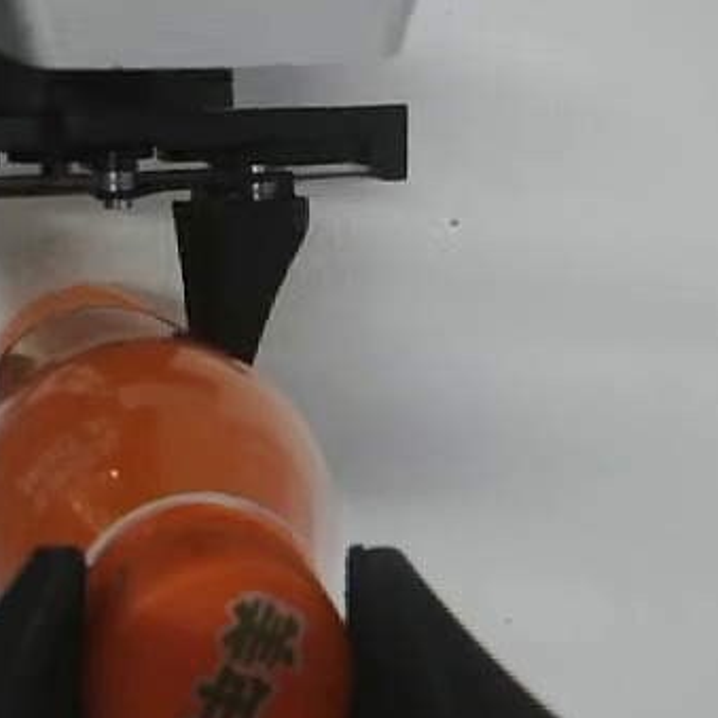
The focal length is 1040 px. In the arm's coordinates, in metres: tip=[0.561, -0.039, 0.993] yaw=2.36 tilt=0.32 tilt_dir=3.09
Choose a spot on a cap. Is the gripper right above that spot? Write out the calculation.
Cap: pixel (219, 687)
Going straight down, the gripper lands at: (220, 635)
Gap right in the image ≈ -0.005 m
Gap up in the image ≈ 0.002 m
Image right, in the arm's axes = (cos(yaw), sin(yaw)) = (cos(2.36), sin(2.36)) = (-0.710, 0.704)
Image up, in the arm's axes = (-sin(yaw), cos(yaw)) = (-0.704, -0.710)
Move = gap right × image right + gap up × image up = -0.005 × (-0.710, 0.704) + 0.002 × (-0.704, -0.710) = (0.002, -0.005) m
New position = tip + move = (0.561, -0.039) + (0.002, -0.005) = (0.563, -0.044) m
Length of the move = √(0.002² + (-0.005)²) = 0.005 m
Lined up (within 0.02 m)? 0.005 < 0.02, so yes
